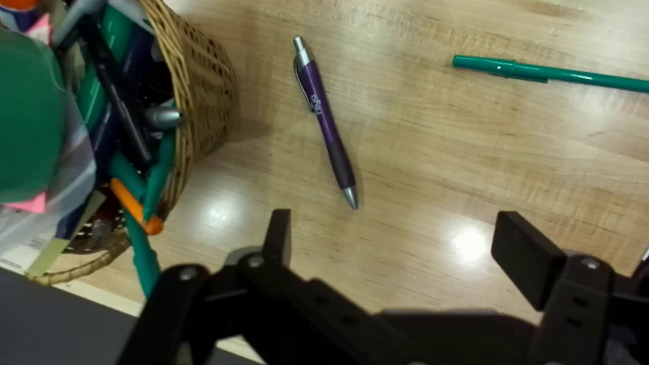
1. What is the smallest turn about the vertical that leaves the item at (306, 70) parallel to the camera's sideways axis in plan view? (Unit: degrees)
70
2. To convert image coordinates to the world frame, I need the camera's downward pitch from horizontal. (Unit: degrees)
72
